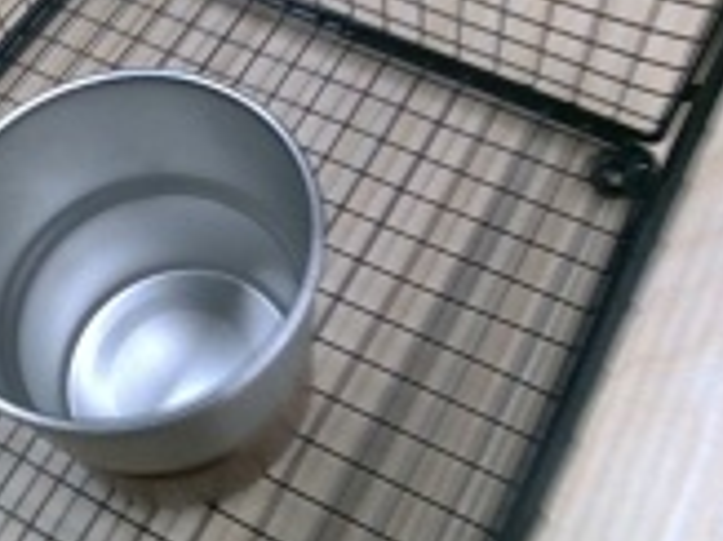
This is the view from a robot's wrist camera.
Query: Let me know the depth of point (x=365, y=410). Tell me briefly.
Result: It's 263 mm away.
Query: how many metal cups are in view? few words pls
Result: Just one.
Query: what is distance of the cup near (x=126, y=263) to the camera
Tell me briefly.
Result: The depth is 259 mm.
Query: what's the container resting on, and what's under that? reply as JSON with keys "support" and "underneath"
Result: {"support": "black wire grid", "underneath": "pale wood-like surface"}
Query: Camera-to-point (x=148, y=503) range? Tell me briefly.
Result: Close to 246 mm.
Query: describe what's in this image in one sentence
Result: An empty silver metal cup sits on a black wire grid rack or basket, with a pale wood-like surface visible beneath and to the right.
